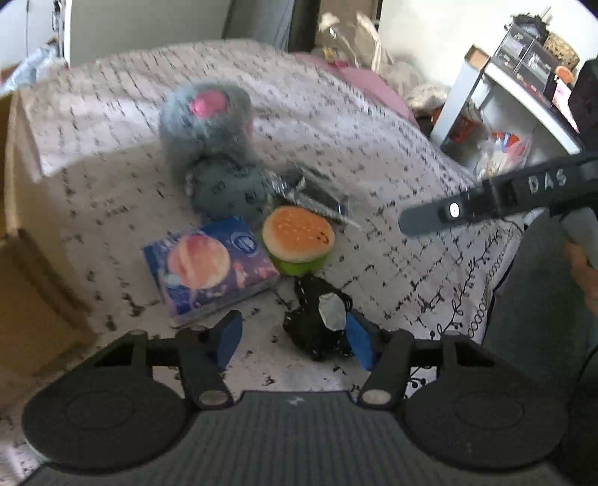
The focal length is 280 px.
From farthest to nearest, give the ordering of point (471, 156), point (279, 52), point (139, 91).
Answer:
point (471, 156), point (279, 52), point (139, 91)

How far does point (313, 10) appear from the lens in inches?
23.00

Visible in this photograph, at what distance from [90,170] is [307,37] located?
744mm

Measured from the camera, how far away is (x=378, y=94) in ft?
1.857

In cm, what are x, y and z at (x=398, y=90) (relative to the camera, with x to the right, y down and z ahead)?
(27.2, -42.2, 61.7)

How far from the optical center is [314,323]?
0.553ft

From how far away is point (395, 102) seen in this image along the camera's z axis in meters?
0.562

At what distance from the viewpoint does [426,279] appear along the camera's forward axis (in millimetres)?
248

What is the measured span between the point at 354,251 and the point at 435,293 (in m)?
0.094

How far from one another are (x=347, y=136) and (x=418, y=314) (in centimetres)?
26.7

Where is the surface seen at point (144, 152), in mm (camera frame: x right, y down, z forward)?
(-149, -96, 234)

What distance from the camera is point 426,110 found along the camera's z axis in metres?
0.621

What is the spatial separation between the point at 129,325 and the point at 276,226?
0.387 ft

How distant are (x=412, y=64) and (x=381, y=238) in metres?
0.922

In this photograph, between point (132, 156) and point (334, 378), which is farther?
point (132, 156)

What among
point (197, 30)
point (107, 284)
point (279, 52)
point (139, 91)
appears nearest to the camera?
point (107, 284)

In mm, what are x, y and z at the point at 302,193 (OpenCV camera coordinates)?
(5, -46, 223)

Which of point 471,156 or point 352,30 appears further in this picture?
point 471,156

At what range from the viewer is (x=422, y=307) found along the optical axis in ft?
0.751

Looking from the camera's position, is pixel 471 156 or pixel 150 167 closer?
pixel 150 167

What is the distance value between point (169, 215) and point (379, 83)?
2.025 ft

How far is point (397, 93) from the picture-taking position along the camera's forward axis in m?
0.618

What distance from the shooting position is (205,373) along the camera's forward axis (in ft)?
0.226
